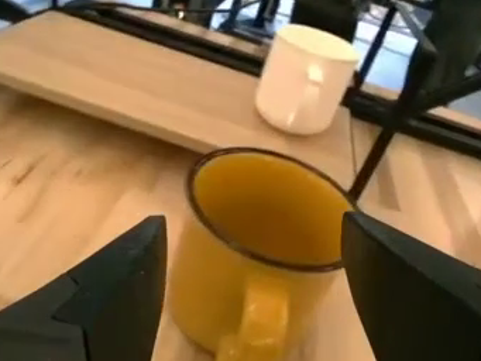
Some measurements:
Moving straight from the camera at a steady speed, which of the handle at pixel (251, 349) or the white mug would be reached sooner?
the handle
Flicking between left and right images of a stereo camera here, which would appear to jump more: the white mug or the handle?
the handle
